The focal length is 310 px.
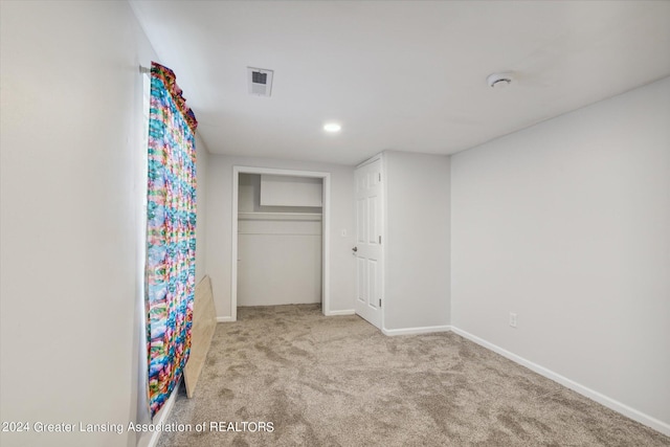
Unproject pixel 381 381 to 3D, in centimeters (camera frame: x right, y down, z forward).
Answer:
(38, 128, 249)

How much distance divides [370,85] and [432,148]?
70.6 inches

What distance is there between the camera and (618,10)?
1.35m

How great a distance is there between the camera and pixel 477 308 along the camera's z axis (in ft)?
11.2

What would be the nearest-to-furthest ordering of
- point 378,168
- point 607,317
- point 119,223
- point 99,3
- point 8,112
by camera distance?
point 8,112 → point 99,3 → point 119,223 → point 607,317 → point 378,168

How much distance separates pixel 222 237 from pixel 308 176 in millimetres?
1461

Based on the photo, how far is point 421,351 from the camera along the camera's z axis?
3145 millimetres

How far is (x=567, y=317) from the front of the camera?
2453 mm

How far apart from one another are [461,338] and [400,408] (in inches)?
69.0

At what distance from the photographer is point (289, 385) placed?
241 centimetres

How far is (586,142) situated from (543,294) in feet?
4.19

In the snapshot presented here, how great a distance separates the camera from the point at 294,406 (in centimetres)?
213

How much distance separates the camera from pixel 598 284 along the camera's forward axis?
226 cm

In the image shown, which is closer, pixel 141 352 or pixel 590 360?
pixel 141 352

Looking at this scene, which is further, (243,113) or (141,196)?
(243,113)

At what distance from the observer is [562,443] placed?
5.86 feet

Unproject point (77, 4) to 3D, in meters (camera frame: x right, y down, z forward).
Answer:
(-0.79, -0.67, 0.94)

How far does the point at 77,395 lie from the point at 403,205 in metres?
3.32

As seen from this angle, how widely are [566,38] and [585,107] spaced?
1.13m

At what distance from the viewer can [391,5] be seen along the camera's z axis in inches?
52.4

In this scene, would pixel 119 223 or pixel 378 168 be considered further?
pixel 378 168

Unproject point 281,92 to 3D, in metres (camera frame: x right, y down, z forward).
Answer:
(-0.38, -0.92, 2.17)

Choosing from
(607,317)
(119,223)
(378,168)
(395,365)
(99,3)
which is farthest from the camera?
(378,168)
